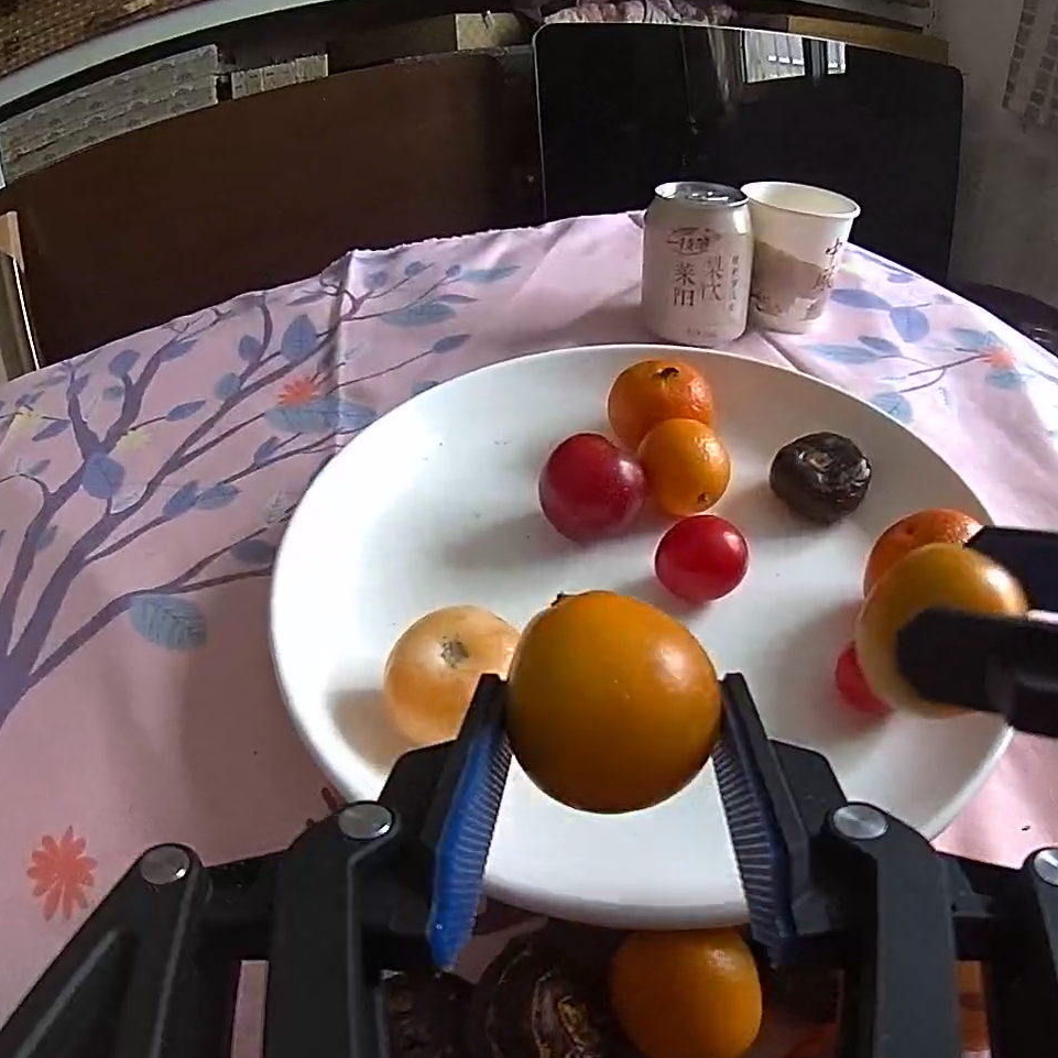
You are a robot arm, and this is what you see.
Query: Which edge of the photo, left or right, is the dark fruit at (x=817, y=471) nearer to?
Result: right
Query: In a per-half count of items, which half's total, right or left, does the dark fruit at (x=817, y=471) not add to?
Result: left
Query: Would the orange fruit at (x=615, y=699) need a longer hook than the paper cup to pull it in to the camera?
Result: no
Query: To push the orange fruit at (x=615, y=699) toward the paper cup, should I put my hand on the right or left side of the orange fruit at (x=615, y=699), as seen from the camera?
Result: left
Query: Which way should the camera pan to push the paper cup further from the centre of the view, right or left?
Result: left
